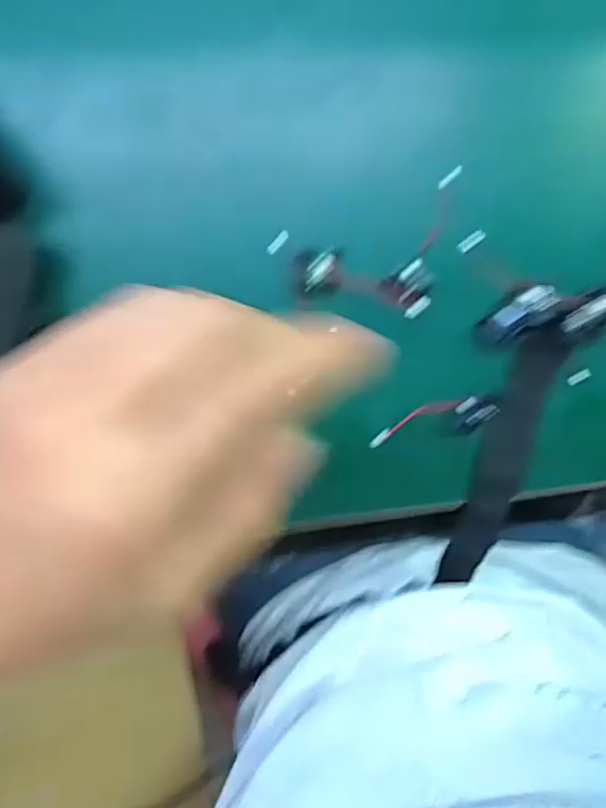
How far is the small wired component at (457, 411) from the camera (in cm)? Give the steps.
Edges: (380, 431), (498, 410)
Physical size ~ 6.4 cm
Size in the image = sqrt((498 - 380)**2 + (431 - 410)**2) = 120 px
Focal length ~ 620 px
Distance = focal length * physical size / size in the image = 620 * 6.4 / 120 = 33.1 cm
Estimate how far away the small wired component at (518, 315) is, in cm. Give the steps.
Edges: (477, 341), (556, 289)
Physical size ~ 5.0 cm
Size in the image = sqrt((556 - 477)**2 + (341 - 289)**2) = 95 px
Distance = focal length * physical size / size in the image = 620 * 5.0 / 95 = 32.6 cm
